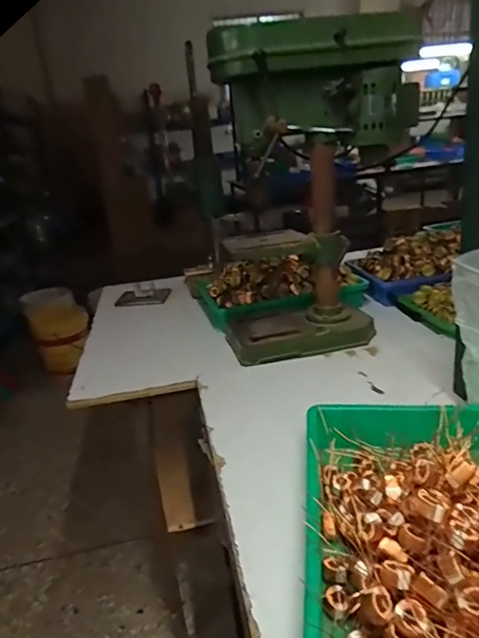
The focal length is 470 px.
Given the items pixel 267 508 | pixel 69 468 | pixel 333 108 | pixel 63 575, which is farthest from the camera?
pixel 69 468

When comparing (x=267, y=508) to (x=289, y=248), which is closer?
(x=267, y=508)

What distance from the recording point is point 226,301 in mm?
1048

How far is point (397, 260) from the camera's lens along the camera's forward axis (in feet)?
3.59

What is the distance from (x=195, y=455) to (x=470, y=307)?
770 mm

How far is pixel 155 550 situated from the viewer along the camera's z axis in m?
1.35

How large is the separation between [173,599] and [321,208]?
103.3 cm

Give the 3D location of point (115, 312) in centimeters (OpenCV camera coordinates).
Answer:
(-32.6, -1.8, 123.0)

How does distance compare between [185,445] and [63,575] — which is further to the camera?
[63,575]

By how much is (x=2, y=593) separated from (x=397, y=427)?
125.7cm

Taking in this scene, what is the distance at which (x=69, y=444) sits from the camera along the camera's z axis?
1.77 meters

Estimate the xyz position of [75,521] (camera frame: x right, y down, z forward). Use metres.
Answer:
(-0.580, 0.716, 1.655)

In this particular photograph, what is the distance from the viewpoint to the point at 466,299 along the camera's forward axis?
1.897 feet

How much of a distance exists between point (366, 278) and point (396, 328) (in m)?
0.18

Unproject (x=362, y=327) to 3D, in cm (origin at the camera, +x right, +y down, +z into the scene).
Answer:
(23.8, 1.7, 90.6)

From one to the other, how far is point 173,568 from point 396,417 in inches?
39.24

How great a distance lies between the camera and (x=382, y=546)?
1.270ft

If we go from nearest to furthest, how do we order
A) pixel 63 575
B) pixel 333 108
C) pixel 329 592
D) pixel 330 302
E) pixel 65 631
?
pixel 329 592 → pixel 333 108 → pixel 330 302 → pixel 65 631 → pixel 63 575

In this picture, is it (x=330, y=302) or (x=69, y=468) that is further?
(x=69, y=468)

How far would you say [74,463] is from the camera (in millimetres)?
1784

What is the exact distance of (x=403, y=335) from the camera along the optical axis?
2.960 ft

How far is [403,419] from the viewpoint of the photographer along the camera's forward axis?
55.4 cm

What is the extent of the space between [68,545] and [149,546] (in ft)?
0.78
